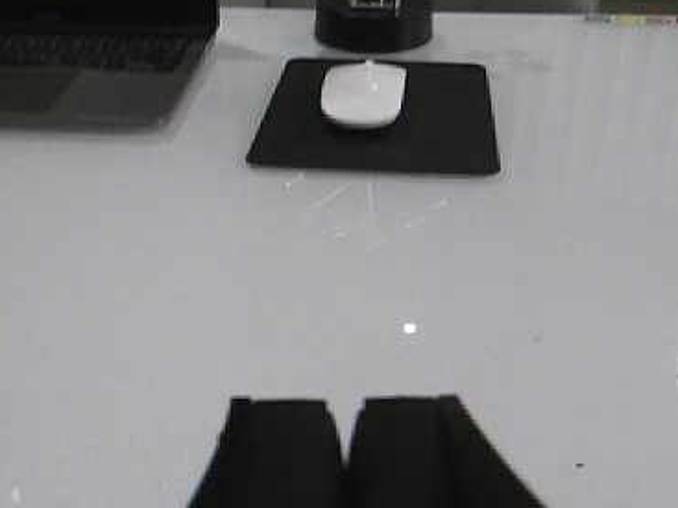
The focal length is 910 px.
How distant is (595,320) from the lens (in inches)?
17.45

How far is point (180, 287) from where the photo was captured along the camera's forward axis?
1.524 ft

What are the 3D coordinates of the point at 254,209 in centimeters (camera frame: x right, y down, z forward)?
(-5.0, -2.6, 53.7)

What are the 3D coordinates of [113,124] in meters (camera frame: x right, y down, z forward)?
(-0.156, -0.090, 0.626)

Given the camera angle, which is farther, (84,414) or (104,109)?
(104,109)

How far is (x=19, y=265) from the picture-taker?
482mm

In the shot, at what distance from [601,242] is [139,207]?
26.6 cm

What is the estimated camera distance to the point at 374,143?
2.006 ft

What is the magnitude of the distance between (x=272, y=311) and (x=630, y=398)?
170 mm

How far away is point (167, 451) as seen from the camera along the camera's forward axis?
363 millimetres

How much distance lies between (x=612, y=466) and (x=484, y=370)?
7.1 centimetres

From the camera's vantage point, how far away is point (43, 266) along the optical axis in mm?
480

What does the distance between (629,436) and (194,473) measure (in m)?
0.174

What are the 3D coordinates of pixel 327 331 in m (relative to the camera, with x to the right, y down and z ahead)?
(-0.005, 0.037, 0.433)

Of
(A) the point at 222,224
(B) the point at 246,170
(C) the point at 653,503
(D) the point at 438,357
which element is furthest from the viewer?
(B) the point at 246,170

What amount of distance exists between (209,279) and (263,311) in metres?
0.040

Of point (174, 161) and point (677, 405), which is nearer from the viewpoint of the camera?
point (677, 405)

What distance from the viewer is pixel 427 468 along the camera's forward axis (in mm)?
102

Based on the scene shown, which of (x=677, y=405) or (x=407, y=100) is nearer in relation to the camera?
(x=677, y=405)

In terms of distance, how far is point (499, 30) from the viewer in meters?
0.834

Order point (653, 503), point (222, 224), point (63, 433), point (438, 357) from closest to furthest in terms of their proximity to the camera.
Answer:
point (653, 503), point (63, 433), point (438, 357), point (222, 224)

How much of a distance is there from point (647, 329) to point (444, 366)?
0.104 m

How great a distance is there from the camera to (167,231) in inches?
20.16
